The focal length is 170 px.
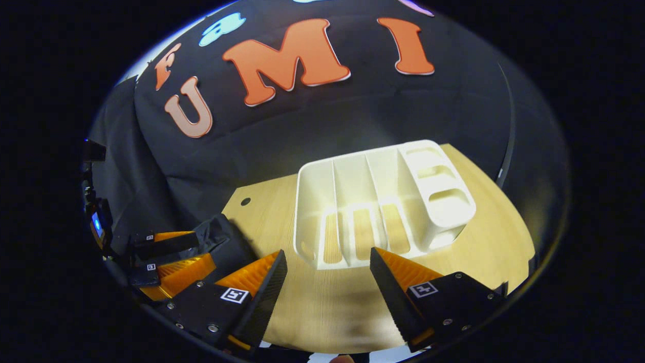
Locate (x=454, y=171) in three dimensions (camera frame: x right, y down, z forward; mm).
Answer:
(243, -23, 228)

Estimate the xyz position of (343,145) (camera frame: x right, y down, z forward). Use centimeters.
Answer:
(7.3, -14.3, 56.2)

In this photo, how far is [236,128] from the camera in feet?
1.69

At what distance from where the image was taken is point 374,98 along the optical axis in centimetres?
41.0

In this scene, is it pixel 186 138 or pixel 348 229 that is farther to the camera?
pixel 186 138

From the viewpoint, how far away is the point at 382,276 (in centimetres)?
10.8

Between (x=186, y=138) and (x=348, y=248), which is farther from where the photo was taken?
(x=186, y=138)

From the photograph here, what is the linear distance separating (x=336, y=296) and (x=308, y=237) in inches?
6.84

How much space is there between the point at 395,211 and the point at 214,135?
709 millimetres

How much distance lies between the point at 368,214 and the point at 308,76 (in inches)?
18.44

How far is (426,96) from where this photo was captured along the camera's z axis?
37.2 centimetres

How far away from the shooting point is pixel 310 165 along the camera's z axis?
14.13 inches

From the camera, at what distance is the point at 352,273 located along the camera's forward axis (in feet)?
1.02

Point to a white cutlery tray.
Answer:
(382, 197)

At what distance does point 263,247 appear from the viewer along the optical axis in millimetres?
431

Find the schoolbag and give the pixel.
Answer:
(226, 238)

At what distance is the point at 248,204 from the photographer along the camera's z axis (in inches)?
25.17

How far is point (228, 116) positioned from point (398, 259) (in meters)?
0.64

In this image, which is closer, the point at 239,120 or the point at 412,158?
the point at 412,158
